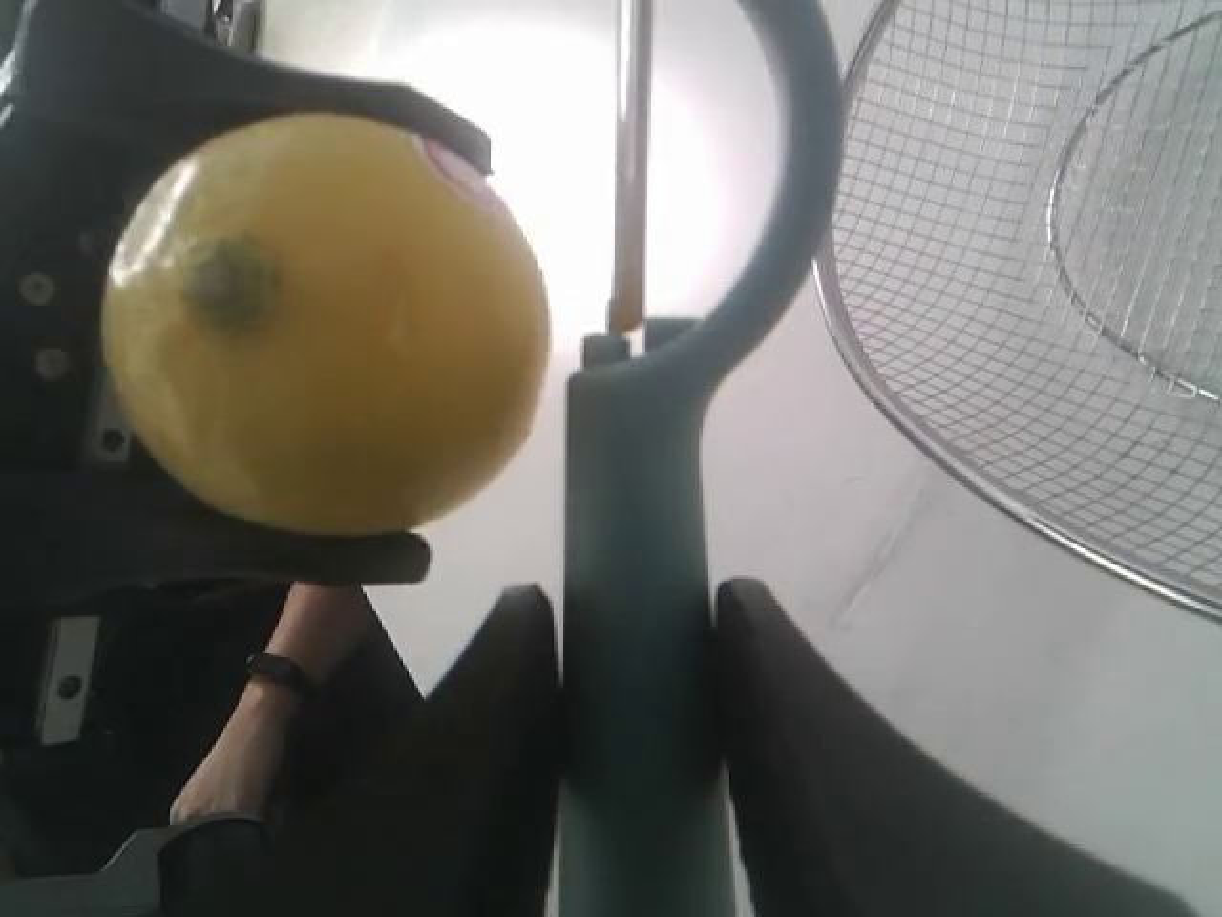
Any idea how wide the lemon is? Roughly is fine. 53 millimetres.
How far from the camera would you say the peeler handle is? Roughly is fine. 104 millimetres.
